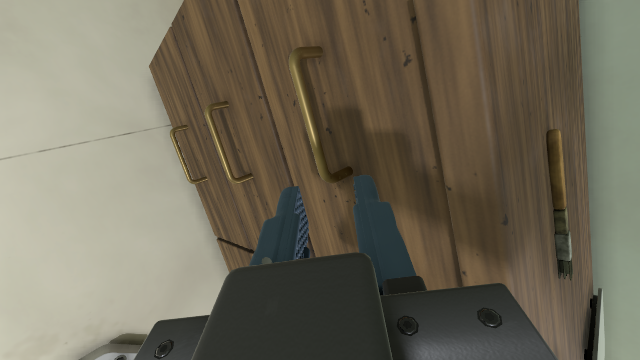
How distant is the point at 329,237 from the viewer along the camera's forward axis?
0.35m

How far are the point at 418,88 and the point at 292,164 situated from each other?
0.632 feet

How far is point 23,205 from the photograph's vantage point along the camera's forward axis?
1.832 feet

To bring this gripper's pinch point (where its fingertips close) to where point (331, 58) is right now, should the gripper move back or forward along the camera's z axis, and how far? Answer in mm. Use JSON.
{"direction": "forward", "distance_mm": 90}

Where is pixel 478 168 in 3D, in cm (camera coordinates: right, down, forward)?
(10.2, -0.7, 17.1)

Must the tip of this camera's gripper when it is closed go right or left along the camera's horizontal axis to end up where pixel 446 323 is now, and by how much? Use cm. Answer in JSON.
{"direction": "right", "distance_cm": 2.2}

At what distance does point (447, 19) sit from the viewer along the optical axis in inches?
6.10

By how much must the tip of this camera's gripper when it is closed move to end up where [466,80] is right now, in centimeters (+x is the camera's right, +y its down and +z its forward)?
(8.1, -7.2, 0.1)

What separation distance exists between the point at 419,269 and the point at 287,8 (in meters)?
0.29

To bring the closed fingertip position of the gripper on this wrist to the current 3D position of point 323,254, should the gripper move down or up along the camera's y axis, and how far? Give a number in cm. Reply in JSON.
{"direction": "down", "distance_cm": 9.2}

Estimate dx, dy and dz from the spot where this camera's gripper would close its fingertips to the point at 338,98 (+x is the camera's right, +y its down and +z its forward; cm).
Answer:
(1.2, -9.1, 10.0)

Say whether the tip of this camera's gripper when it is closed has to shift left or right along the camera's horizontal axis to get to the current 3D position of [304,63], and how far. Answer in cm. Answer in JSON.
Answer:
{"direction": "left", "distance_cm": 2.2}

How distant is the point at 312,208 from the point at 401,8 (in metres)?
0.24

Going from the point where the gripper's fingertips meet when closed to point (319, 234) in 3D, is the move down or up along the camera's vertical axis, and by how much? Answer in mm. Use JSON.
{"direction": "down", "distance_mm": 62}

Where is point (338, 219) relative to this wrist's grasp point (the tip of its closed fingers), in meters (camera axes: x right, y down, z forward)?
(0.016, 0.035, 0.165)

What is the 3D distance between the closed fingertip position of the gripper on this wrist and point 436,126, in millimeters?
91

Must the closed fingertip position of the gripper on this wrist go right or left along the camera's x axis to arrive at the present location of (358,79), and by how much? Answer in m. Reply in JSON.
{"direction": "right", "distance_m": 0.028}

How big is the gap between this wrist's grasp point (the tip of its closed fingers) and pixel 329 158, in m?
0.14

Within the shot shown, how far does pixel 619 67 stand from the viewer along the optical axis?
19.99 inches

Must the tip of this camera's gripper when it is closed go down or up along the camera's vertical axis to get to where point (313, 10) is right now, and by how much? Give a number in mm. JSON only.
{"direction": "up", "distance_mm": 167}
